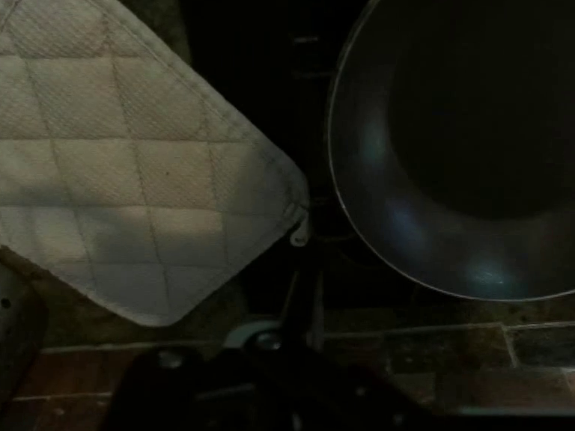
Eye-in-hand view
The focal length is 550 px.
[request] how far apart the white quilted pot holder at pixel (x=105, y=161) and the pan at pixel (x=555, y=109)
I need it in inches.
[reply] approx 10.6 inches
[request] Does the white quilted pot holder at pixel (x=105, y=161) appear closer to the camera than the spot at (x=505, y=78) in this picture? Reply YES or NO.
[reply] NO
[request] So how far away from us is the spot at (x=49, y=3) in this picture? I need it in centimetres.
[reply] That's 31.7 centimetres.
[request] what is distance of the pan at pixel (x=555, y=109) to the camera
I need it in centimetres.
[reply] About 26.7 centimetres.
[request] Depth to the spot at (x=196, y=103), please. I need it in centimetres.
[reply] 33.6 centimetres, roughly.
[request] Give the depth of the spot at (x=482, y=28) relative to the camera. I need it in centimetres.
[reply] It's about 24.8 centimetres away.
